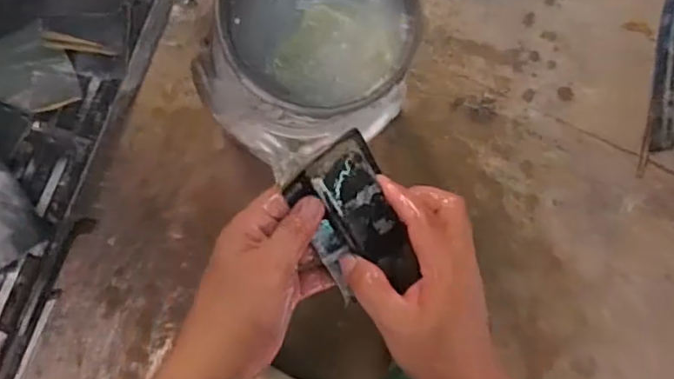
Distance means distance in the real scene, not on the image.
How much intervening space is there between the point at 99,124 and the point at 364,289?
0.31 m

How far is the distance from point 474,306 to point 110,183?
1.09 m

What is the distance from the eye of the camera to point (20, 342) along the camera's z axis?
1.924 ft

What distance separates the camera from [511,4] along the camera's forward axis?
56.54 inches

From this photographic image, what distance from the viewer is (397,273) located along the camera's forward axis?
43.3 cm

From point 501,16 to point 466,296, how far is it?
118.0 cm

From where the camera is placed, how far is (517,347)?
147.7 centimetres

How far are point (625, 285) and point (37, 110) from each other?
4.225 feet

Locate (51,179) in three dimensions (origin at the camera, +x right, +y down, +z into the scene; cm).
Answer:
(-25.5, -0.9, 56.1)

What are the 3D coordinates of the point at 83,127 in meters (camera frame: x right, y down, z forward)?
(-0.229, -0.056, 0.566)

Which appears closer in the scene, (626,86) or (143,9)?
(143,9)

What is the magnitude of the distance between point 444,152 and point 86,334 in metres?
0.88

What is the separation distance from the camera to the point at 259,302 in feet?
1.22

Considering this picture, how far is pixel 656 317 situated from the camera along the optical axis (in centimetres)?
140.7

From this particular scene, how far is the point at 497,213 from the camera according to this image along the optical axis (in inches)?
55.36

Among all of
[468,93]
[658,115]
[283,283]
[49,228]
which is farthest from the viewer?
[468,93]

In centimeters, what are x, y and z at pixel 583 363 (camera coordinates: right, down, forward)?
(56.9, 40.3, 140.1)

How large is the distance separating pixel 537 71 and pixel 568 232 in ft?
1.24

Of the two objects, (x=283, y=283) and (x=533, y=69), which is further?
(x=533, y=69)

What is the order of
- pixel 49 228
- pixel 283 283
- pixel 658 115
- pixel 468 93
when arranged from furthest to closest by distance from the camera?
pixel 468 93, pixel 658 115, pixel 49 228, pixel 283 283

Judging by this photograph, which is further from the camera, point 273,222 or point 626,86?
point 626,86

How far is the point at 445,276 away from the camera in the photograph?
399 mm

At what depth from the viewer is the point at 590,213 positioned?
1.43 m
